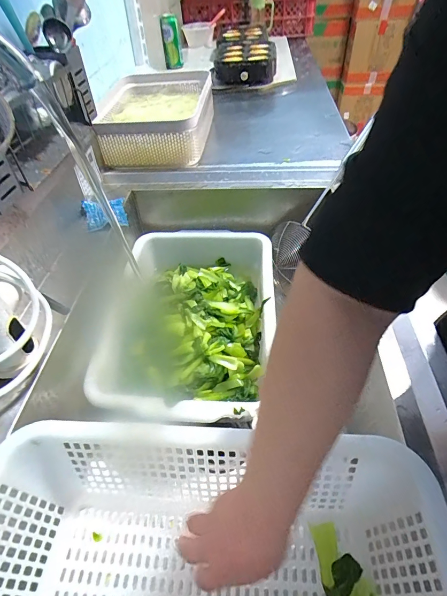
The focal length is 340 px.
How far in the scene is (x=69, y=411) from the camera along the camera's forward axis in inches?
21.43

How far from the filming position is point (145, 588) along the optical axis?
375 millimetres

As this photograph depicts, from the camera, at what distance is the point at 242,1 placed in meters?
2.26

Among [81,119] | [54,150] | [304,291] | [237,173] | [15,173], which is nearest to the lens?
[304,291]

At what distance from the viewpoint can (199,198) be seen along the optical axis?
0.79 meters

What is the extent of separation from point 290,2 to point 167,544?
9.137ft

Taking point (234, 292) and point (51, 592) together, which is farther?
point (234, 292)

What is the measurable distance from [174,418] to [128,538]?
14.8 centimetres

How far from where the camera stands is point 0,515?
1.148 ft

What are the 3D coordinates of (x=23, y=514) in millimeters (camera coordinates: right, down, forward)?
(-219, 238, 373)

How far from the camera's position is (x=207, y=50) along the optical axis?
218.2 cm

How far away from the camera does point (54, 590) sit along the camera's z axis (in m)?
0.37

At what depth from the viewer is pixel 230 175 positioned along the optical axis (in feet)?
2.54

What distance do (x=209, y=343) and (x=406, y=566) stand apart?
15.01 inches

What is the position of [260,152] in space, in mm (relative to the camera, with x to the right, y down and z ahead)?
(95, -376, 879)

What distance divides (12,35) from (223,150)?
1.608 feet

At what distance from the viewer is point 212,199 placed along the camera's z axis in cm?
78.9

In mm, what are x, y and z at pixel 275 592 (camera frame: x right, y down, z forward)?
(56, 316, 365)

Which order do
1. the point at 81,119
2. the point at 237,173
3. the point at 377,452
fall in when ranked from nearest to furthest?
the point at 377,452
the point at 81,119
the point at 237,173

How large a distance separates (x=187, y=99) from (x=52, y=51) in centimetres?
51.7

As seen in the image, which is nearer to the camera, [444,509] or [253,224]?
[444,509]

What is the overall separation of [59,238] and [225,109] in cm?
87.7

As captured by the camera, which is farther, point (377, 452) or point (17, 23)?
point (17, 23)
